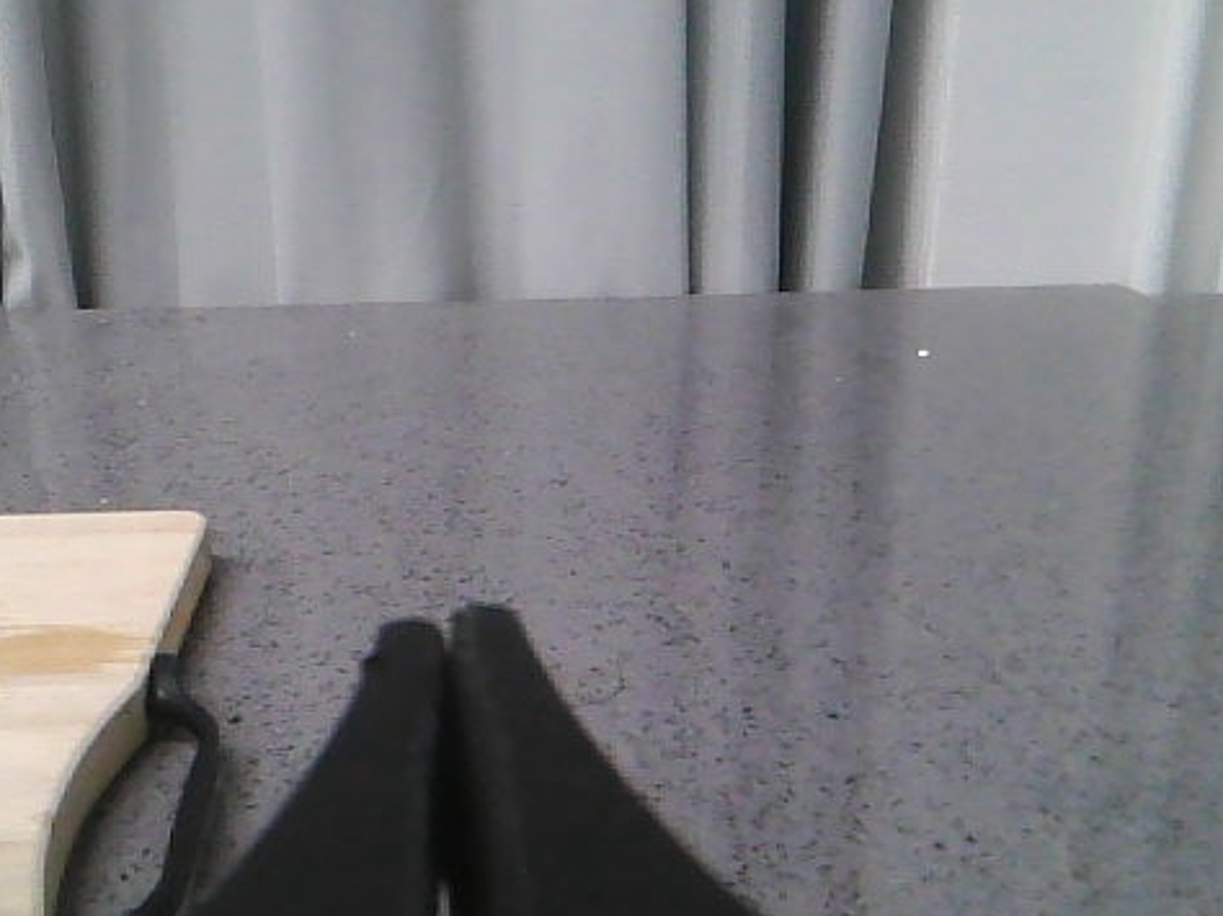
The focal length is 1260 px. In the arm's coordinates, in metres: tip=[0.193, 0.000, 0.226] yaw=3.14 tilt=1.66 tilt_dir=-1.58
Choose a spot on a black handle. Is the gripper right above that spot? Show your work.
Black handle: at (197, 811)
Going straight down, the gripper lands: below the picture
Offset right in the picture: about -0.059 m
Offset up in the picture: about 0.130 m
Picture right, in the arm's axes = (cos(yaw), sin(yaw)) = (cos(3.14), sin(3.14)) = (-1.000, 0.002)
Picture up, in the arm's axes = (-sin(yaw), cos(yaw)) = (-0.002, -1.000)
Move = offset right * picture right + offset up * picture up = -0.059 * (-1.000, 0.002) + 0.130 * (-0.002, -1.000) = (0.059, -0.130) m
Goal = tip + move = (0.193, 0.000) + (0.059, -0.130) = (0.252, -0.130) m
Length of the move = sqrt(0.059^2 + (-0.130)^2) = 0.143 m
Lined up (within 0.02 m)? 0.143 >= 0.02, so no
